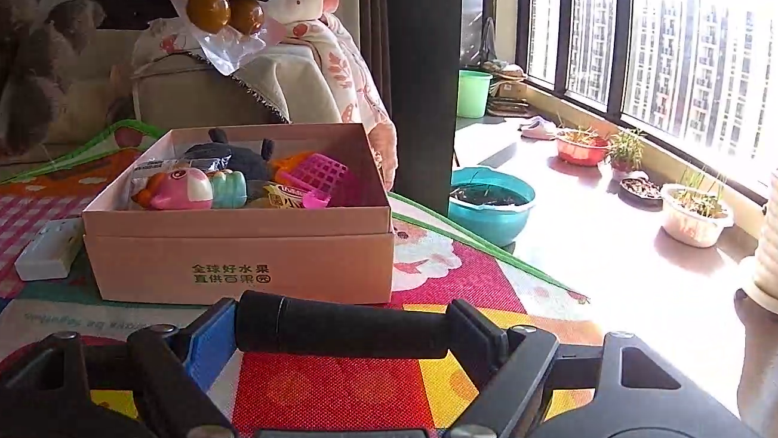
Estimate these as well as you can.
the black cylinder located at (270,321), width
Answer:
Looks like 1.5 cm.
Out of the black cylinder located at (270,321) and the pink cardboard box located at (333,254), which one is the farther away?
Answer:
The more distant is the pink cardboard box.
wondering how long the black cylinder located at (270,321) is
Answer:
It's about 6.1 cm long.
